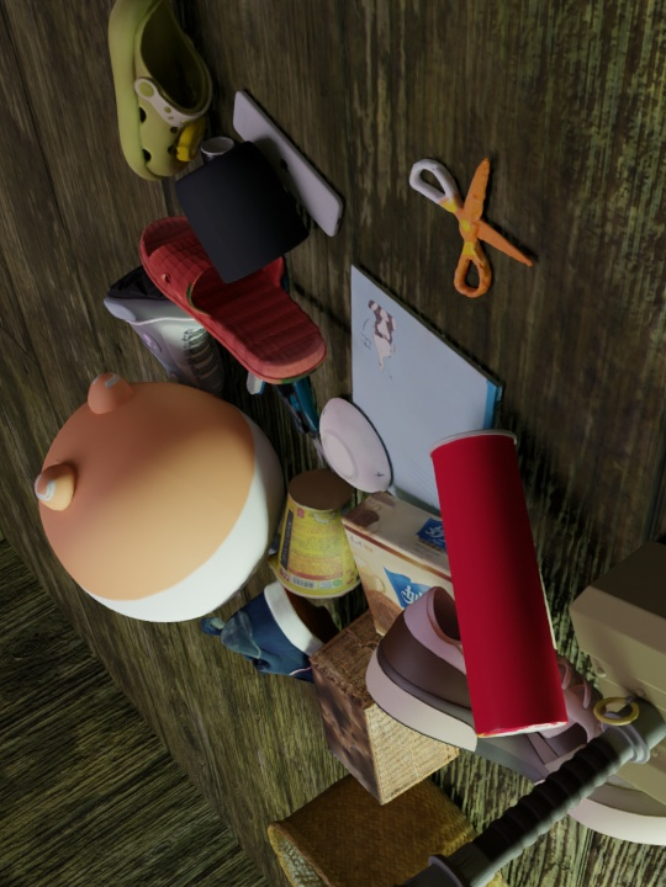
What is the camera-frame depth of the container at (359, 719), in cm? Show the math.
Edges: (325, 644), (416, 784)
Physical size across the line of sight ≈ 18.8 cm
Size in the image = √((416 − 325)² + (784 − 644)²) = 167 px
Focal length ≈ 1130 px
Depth = focal length × physical size ÷ size in the image = 1130 × 18.8 ÷ 167 = 127.2 cm
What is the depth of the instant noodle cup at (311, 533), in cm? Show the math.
Edges: (312, 469), (319, 599)
Physical size across the line of sight ≈ 13.9 cm
Size in the image = √((319 − 312)² + (599 − 469)²) = 130 px
Depth = focal length × physical size ÷ size in the image = 1130 × 13.9 ÷ 130 = 120.8 cm
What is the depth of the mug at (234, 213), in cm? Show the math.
Edges: (207, 159), (268, 265)
Physical size across the line of sight ≈ 10.6 cm
Size in the image = √((268 − 207)² + (265 − 159)²) = 122 px
Depth = focal length × physical size ÷ size in the image = 1130 × 10.6 ÷ 122 = 98.2 cm
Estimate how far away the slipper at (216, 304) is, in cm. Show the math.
Edges: (153, 221), (316, 369)
Physical size across the line of sight ≈ 20.4 cm
Size in the image = √((316 − 153)² + (369 − 221)²) = 220 px
Depth = focal length × physical size ÷ size in the image = 1130 × 20.4 ÷ 220 = 104.8 cm
